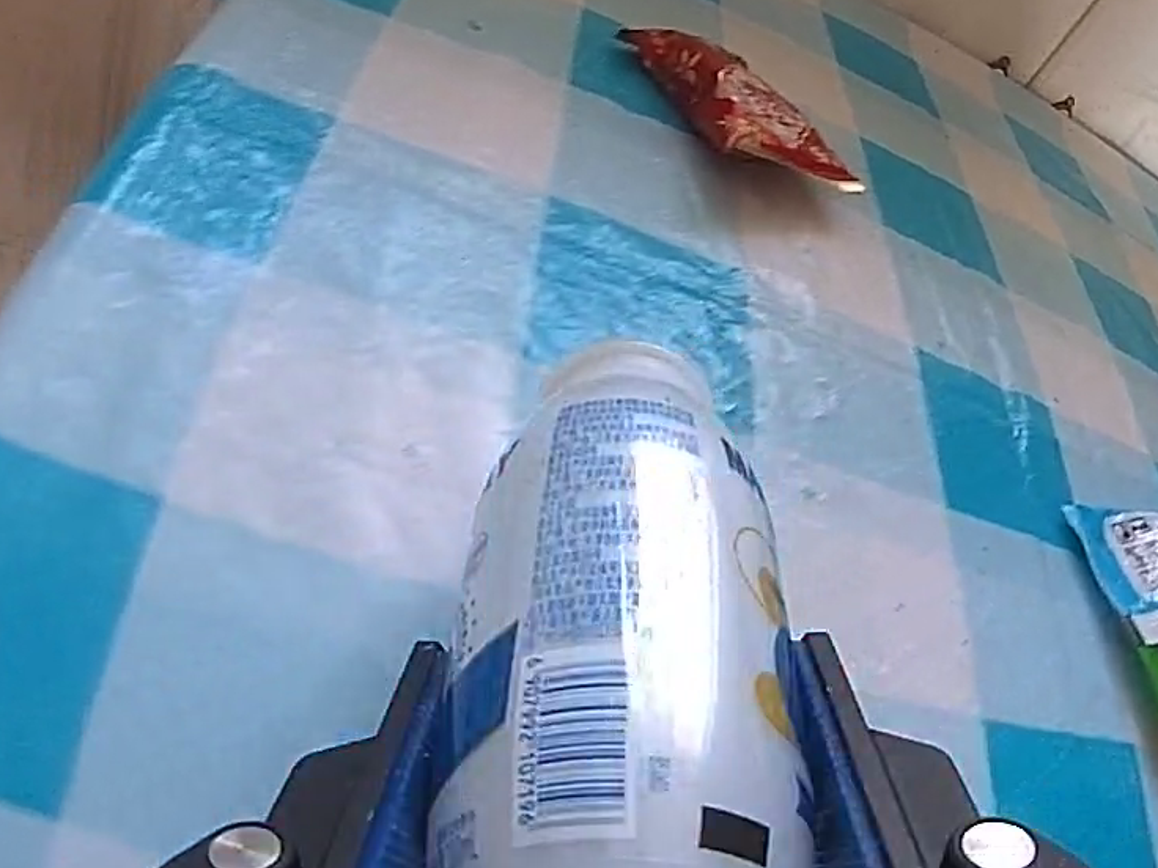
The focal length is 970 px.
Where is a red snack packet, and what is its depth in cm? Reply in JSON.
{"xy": [729, 107], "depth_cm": 26.8}
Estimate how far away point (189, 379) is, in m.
0.159
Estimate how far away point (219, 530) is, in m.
0.146
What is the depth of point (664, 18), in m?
0.332
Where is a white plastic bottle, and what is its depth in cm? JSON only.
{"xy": [623, 810], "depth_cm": 8.2}
